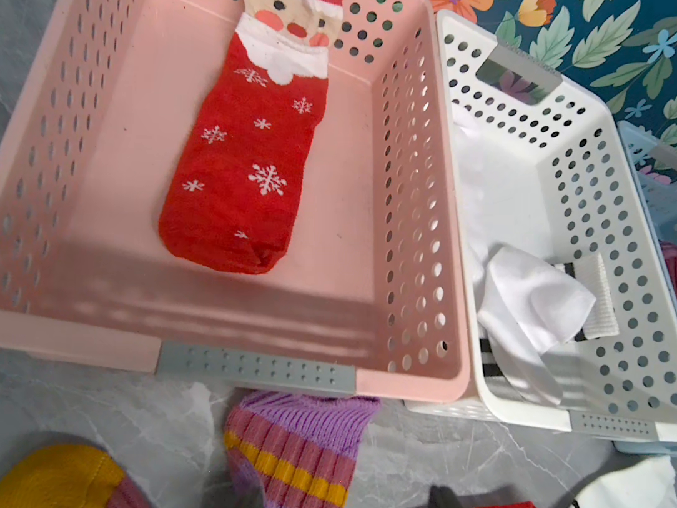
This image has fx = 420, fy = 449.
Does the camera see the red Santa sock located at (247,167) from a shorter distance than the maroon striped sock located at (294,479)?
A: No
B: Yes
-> A
